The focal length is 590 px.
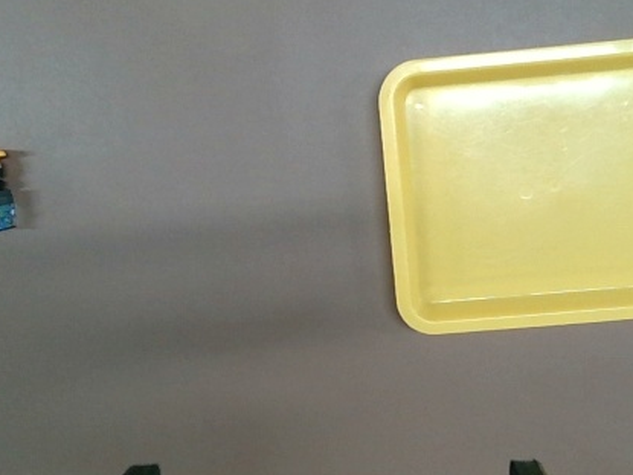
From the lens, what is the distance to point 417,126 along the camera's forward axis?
0.571m

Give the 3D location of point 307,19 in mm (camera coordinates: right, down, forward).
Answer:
(-7, -206, 567)

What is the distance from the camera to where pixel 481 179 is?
572 millimetres

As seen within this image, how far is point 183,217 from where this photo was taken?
619 mm

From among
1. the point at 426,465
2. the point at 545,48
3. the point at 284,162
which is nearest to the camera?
the point at 545,48

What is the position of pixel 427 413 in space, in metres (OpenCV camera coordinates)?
(0.121, 0.190, 0.623)

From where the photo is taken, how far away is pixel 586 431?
603mm

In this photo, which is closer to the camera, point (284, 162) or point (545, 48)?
point (545, 48)

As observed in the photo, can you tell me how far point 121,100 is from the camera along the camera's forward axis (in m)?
0.605

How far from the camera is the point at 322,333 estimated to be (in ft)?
2.041

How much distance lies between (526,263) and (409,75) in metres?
0.220

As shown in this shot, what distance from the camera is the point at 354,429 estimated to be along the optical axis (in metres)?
0.638

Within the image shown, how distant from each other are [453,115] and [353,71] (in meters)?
0.106

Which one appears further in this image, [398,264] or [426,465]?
[426,465]

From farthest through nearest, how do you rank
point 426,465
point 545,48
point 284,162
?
point 426,465
point 284,162
point 545,48

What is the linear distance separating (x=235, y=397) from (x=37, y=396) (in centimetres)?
22.3

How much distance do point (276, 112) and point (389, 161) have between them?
0.122 m

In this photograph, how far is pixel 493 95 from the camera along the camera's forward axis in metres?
0.556

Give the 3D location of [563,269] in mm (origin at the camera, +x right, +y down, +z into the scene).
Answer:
(251, 32, 576)

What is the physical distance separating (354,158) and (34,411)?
17.93 inches

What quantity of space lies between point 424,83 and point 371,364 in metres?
0.291

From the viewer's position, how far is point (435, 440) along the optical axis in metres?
0.628

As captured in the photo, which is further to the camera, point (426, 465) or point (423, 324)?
point (426, 465)
